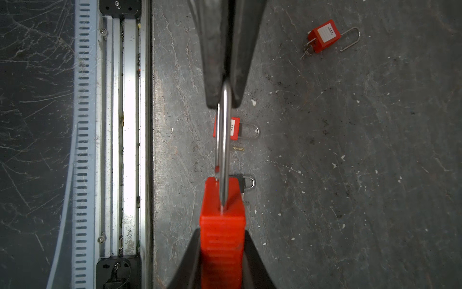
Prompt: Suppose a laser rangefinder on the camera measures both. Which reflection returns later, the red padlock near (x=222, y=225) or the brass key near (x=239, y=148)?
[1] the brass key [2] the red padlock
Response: 1

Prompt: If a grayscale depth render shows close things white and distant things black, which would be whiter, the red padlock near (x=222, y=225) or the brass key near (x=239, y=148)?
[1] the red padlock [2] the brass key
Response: 1

